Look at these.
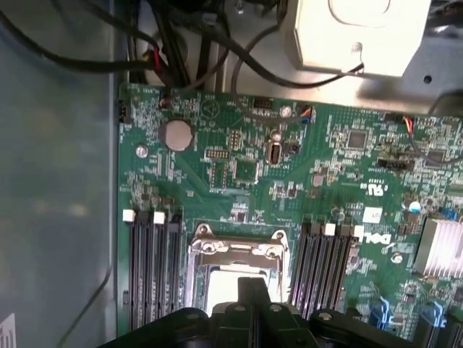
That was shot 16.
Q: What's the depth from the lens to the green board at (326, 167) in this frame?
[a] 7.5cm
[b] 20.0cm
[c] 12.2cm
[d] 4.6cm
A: b
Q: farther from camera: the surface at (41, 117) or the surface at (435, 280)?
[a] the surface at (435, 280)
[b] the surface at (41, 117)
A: a
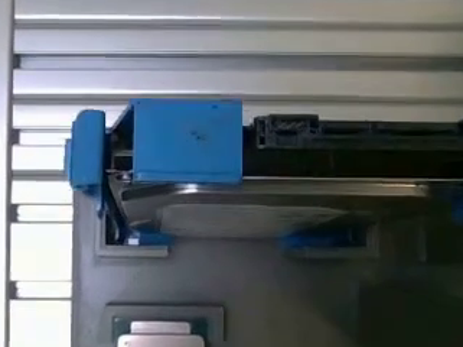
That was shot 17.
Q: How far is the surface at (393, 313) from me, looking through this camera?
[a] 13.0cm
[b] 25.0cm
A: b
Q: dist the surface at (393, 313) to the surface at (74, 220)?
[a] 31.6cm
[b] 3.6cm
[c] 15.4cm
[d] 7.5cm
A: c
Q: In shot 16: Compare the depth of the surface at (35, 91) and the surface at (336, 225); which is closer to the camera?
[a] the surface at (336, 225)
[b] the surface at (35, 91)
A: b
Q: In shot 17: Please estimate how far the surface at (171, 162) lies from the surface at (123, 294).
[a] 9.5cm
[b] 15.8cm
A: b
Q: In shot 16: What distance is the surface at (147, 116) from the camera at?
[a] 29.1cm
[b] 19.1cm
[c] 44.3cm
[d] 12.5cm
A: b
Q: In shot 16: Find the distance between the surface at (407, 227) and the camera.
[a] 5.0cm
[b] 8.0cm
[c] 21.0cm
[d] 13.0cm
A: c
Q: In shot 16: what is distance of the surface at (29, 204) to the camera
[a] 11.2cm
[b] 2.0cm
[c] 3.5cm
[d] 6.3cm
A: a
